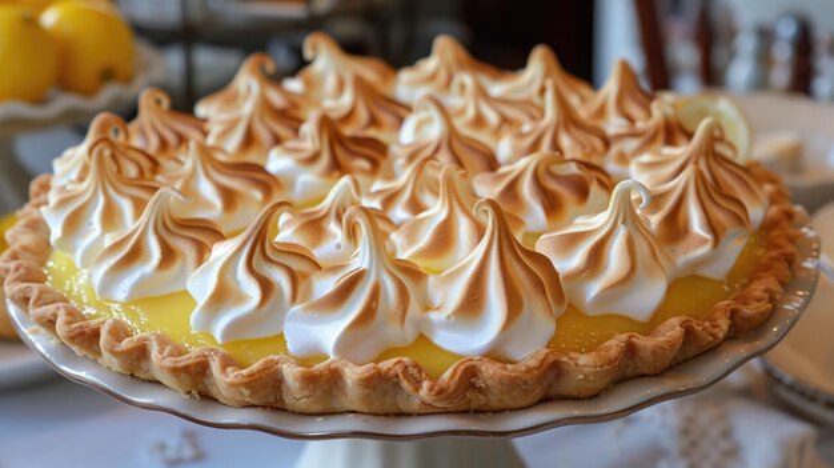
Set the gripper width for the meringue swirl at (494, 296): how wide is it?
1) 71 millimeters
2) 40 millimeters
2

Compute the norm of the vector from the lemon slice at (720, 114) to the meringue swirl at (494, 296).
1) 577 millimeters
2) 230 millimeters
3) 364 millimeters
2

